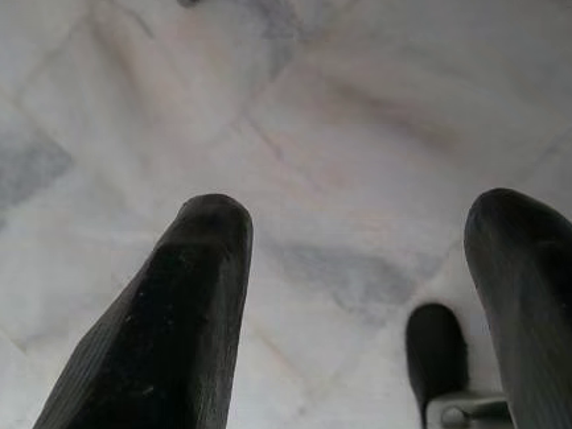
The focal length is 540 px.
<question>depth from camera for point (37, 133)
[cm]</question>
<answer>79.2 cm</answer>
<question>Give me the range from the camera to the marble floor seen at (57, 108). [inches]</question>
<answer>31.1 in</answer>
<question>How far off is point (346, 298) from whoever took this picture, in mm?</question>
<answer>680 mm</answer>
